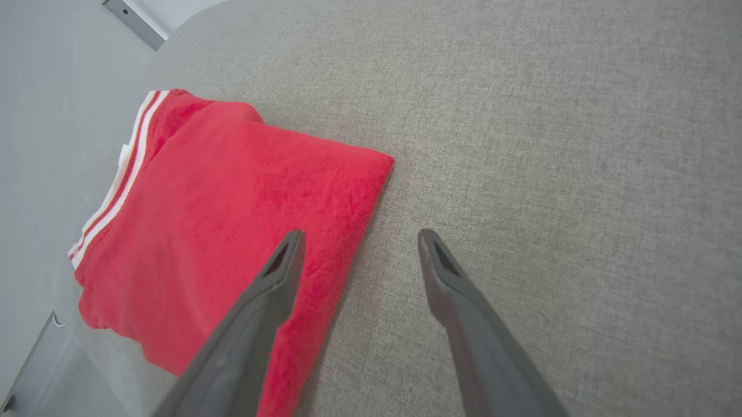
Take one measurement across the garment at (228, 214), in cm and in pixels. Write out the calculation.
Physical size ≈ 14.1 cm
Edge pixels: (166, 371), (264, 124)
Size in pixels = sqrt((264 - 166)^2 + (371 - 124)^2) = 266 px
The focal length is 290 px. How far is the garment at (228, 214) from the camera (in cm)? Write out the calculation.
Distance from the camera = focal length * physical size / size in pixels = 290 * 14.1 / 266 = 15.4 cm
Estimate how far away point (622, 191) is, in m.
0.112
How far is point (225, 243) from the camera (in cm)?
14.5
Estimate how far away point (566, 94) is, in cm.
13.7
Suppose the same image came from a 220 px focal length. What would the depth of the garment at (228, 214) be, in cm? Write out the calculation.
Distance from the camera = focal length * physical size / size in pixels = 220 * 14.1 / 266 = 11.7 cm
